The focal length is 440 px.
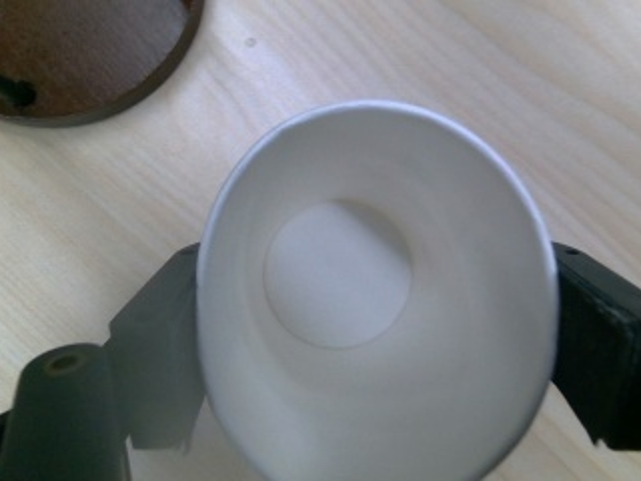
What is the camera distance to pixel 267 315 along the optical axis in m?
0.135

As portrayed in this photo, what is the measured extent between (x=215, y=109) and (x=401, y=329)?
0.325 ft

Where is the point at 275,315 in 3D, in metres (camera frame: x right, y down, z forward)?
(-0.015, 0.025, 0.144)

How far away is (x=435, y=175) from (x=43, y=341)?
0.143 m

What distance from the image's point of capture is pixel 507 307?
8.7 centimetres

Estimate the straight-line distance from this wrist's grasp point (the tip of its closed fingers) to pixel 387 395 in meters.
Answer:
0.032

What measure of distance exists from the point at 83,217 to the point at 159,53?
0.203 feet

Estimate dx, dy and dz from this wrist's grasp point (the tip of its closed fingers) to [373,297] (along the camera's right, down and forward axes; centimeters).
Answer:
(0.6, 1.3, 3.3)

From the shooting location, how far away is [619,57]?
16.1 cm

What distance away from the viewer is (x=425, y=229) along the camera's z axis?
121mm

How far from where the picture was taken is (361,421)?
3.60 inches

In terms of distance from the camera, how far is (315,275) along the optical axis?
0.477 feet

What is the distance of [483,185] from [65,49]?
0.452 feet

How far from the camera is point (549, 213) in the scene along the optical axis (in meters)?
0.161

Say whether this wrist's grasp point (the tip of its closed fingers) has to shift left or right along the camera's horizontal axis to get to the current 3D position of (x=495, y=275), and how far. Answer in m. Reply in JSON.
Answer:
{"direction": "right", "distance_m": 0.025}

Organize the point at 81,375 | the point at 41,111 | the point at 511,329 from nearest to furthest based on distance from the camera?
the point at 81,375 → the point at 511,329 → the point at 41,111

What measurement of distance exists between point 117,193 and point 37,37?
0.178ft

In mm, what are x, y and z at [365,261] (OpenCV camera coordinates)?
(15, 7, 146)

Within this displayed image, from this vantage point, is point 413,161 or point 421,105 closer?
point 413,161

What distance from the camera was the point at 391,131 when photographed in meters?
0.085

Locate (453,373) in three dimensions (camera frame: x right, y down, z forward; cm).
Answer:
(2.9, 2.9, 9.3)

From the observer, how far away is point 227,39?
0.509ft

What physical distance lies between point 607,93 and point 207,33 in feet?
0.495

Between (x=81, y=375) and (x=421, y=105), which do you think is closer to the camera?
(x=81, y=375)

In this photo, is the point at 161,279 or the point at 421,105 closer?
the point at 161,279

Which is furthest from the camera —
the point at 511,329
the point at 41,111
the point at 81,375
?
the point at 41,111

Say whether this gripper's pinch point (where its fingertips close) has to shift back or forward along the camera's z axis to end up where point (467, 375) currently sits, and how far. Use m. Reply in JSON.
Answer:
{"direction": "back", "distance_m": 0.022}
